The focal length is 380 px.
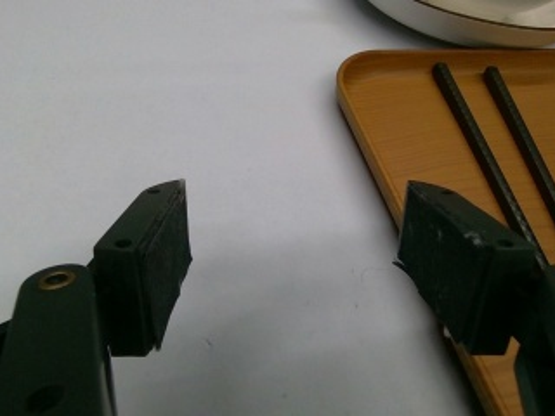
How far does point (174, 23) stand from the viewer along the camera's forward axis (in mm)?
213

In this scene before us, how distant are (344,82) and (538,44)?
0.130m

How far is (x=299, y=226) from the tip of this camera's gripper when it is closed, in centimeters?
3.2

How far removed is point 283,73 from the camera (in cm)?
20.8

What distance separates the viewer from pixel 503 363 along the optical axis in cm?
12.0

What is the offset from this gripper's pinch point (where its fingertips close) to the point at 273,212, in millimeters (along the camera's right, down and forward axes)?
(-9, -6, 33)

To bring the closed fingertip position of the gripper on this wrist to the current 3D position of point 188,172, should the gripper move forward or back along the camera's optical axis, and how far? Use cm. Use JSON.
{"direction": "forward", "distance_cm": 3.8}

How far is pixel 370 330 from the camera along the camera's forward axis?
0.126 metres

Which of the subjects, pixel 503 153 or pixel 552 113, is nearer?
pixel 503 153

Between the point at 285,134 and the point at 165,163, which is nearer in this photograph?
the point at 165,163

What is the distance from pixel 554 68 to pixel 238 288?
0.811 ft

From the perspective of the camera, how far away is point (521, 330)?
0.235 feet

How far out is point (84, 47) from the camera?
0.605 feet

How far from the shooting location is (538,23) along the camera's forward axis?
255 mm

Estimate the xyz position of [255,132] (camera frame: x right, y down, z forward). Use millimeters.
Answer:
(-10, -34, 172)

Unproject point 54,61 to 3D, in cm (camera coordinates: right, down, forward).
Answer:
(-10.6, -6.9, 17.5)

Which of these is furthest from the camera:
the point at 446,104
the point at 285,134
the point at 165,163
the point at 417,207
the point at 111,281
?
the point at 446,104

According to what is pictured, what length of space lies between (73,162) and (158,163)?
0.104ft

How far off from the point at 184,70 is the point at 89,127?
0.058 meters

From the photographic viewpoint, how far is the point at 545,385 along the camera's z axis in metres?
0.063

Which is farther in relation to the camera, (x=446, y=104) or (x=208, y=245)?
(x=446, y=104)

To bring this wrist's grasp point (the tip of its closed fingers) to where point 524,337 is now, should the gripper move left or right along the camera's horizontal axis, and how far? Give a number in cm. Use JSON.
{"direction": "right", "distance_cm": 3.8}

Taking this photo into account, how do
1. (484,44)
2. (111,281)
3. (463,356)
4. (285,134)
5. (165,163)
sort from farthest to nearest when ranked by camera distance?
(484,44) → (285,134) → (165,163) → (463,356) → (111,281)

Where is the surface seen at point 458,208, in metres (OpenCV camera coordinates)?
(0.042, 0.000, 0.087)

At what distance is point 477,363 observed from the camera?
114 mm

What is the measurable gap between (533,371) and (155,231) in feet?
0.244

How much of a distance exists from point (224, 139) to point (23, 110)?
0.277 feet
